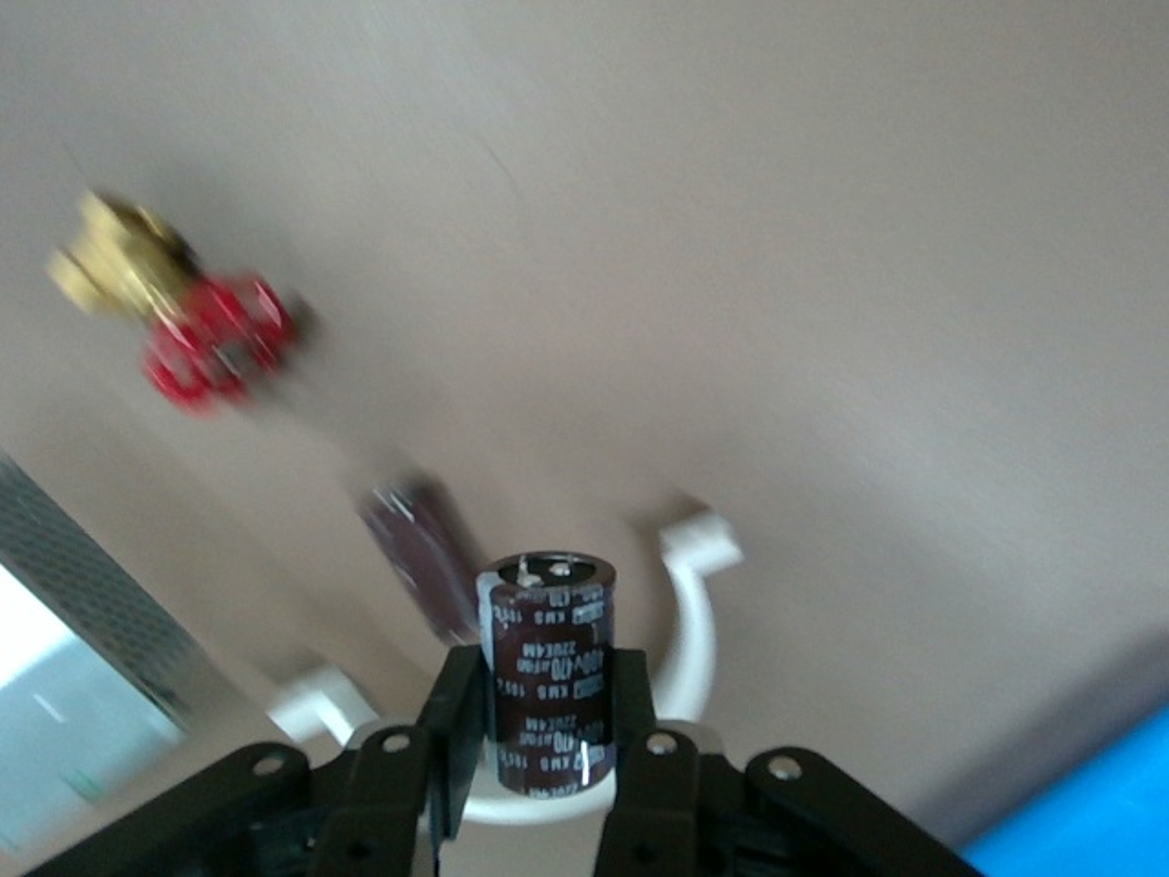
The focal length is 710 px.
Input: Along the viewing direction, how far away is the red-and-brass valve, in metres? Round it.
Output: 0.22
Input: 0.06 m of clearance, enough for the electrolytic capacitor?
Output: yes
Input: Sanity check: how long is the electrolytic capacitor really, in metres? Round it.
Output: 0.05
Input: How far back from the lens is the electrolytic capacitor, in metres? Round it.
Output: 0.14
